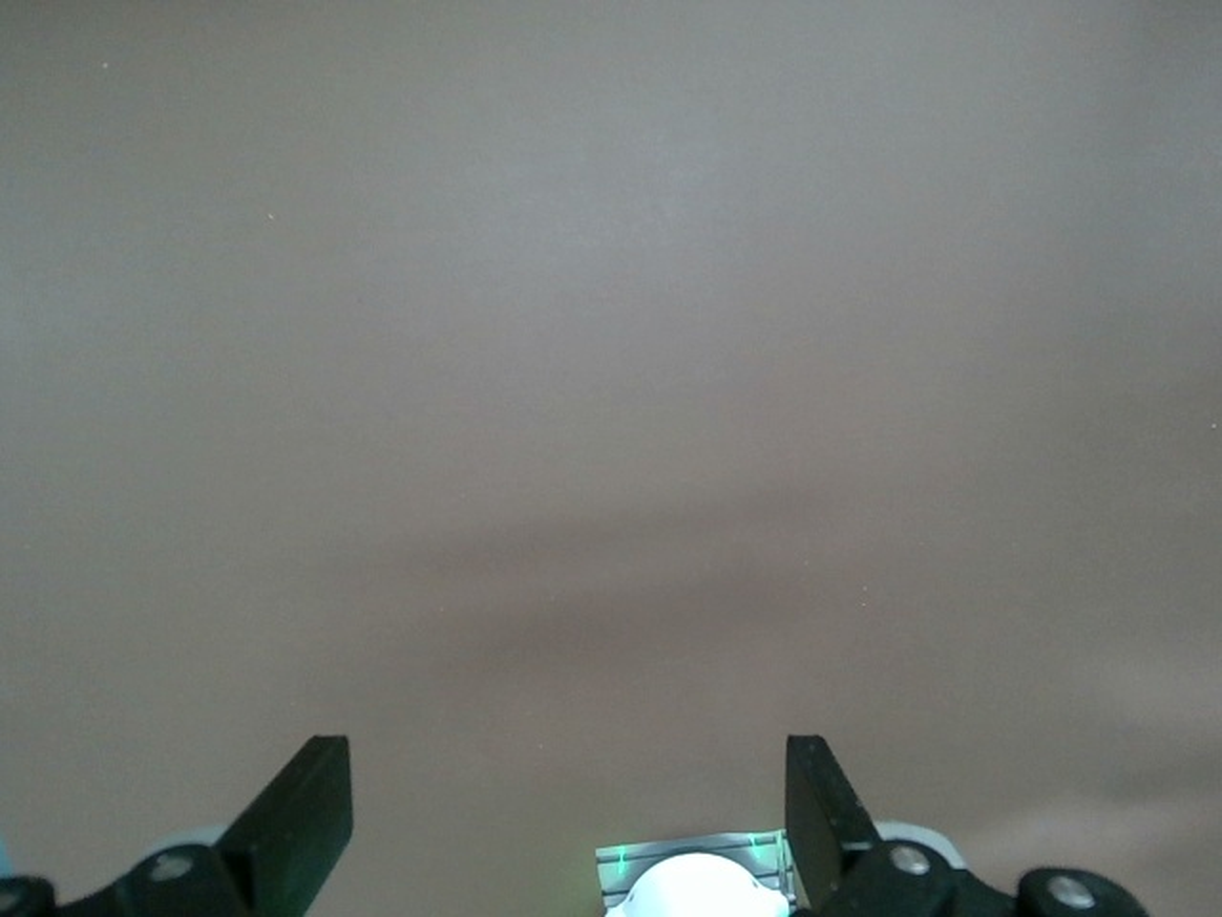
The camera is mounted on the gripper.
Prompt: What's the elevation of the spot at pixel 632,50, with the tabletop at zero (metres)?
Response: ~0.000 metres.

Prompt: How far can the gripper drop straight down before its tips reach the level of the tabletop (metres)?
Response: ~0.499 metres.

